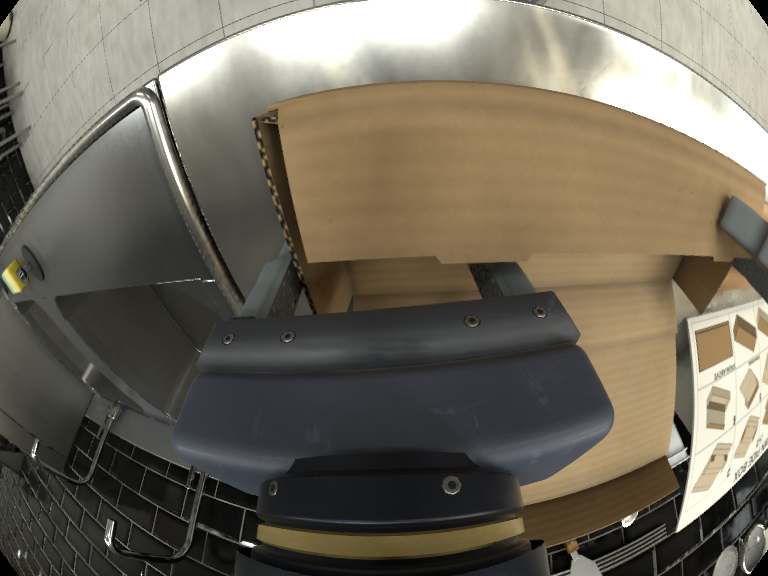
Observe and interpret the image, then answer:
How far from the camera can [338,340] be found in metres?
0.072

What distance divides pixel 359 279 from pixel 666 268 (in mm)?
274

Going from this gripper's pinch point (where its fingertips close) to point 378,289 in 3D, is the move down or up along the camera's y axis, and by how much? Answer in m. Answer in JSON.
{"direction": "down", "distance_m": 0.031}

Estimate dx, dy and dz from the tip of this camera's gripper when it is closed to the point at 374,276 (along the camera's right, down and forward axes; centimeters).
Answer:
(-0.6, 2.2, 2.4)

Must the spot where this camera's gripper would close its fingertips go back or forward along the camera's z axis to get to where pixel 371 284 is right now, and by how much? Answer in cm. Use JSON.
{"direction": "forward", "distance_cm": 2.9}

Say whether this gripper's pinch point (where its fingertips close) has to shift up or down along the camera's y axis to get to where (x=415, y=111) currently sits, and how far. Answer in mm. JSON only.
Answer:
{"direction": "up", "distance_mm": 22}

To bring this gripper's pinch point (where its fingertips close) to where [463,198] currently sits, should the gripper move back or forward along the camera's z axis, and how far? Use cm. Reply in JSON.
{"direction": "back", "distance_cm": 7.9}

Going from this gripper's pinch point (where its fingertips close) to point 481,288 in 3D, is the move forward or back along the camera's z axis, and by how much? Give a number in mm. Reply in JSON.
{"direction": "back", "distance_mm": 36}

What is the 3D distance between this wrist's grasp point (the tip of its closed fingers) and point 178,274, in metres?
0.184

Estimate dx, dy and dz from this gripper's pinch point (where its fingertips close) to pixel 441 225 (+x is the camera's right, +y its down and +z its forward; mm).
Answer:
(19, 10, -74)

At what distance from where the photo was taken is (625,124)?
2.44 inches

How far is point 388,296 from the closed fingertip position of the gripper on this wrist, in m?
0.050

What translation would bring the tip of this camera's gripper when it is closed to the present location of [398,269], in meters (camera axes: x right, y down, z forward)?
(0.010, 0.018, 0.019)

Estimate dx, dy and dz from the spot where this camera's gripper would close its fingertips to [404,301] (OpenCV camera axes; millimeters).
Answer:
(15, 39, 32)

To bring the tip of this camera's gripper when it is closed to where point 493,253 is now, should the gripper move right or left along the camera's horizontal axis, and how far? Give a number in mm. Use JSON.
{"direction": "right", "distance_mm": 38}

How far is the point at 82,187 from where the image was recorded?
0.134m

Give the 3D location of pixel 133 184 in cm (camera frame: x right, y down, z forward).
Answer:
(-18.9, -7.8, 14.1)

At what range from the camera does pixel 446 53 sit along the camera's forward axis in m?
0.096
